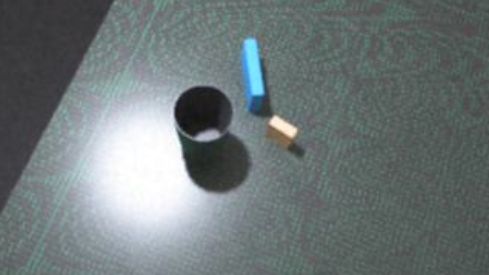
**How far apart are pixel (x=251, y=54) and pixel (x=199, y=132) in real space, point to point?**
16.5 centimetres

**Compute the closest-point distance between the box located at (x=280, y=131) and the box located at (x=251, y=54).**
3.9 centimetres

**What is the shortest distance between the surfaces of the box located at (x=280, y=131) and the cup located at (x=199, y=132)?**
7.0 centimetres

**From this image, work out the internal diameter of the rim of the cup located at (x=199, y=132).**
9.4 centimetres

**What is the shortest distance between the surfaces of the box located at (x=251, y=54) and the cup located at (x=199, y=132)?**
5.8 centimetres

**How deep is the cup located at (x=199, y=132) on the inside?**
12.5 centimetres

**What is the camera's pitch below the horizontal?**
68 deg

